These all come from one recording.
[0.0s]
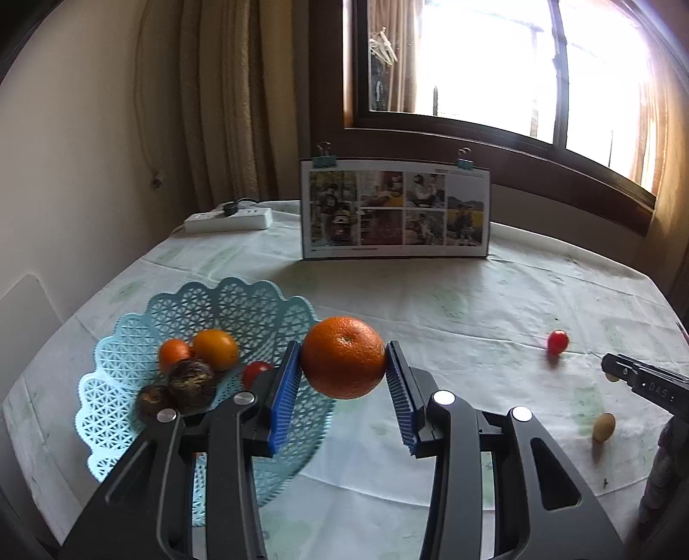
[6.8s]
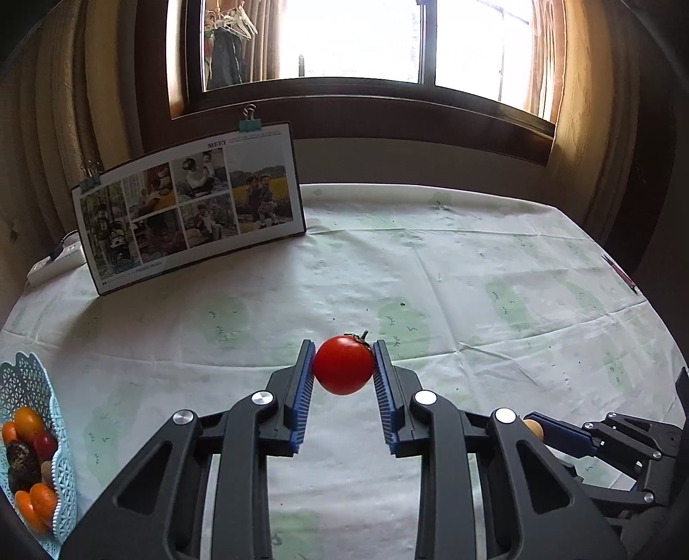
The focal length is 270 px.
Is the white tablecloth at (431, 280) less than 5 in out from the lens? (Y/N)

N

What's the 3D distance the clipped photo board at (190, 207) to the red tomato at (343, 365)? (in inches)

10.3 in

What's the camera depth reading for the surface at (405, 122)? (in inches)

23.0 in

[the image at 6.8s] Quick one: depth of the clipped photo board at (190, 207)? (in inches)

10.2 in

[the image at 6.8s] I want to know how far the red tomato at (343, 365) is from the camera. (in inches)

4.2 in

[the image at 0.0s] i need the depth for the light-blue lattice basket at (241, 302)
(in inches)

9.5 in

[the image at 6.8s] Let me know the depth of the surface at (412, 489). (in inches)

4.6 in

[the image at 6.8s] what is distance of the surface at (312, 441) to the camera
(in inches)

5.7 in

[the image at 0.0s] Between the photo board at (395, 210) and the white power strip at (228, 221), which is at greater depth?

the white power strip

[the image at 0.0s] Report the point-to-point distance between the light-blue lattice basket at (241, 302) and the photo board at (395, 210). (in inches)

9.6 in

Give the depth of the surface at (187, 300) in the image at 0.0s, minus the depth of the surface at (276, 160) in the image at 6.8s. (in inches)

-2.0 in

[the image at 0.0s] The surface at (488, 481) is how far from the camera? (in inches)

5.0 in

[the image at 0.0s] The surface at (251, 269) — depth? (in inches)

14.1 in

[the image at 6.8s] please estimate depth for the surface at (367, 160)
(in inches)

24.8 in

